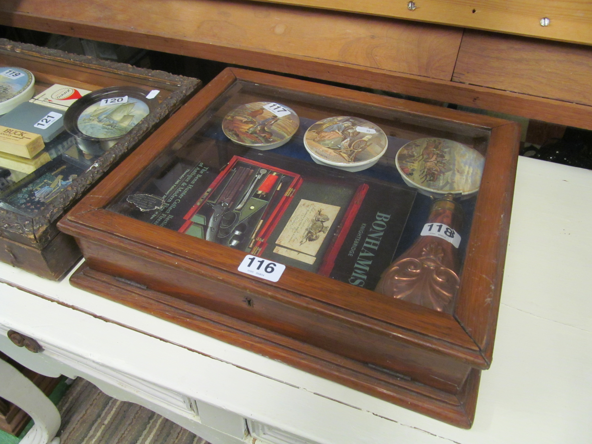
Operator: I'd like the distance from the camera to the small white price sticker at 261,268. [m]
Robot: about 0.644 m
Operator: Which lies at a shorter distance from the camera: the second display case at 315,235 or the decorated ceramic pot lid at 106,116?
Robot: the second display case
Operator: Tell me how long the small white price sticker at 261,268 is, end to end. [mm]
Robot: about 44 mm
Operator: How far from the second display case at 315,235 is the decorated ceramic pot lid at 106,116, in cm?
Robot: about 37.8 cm
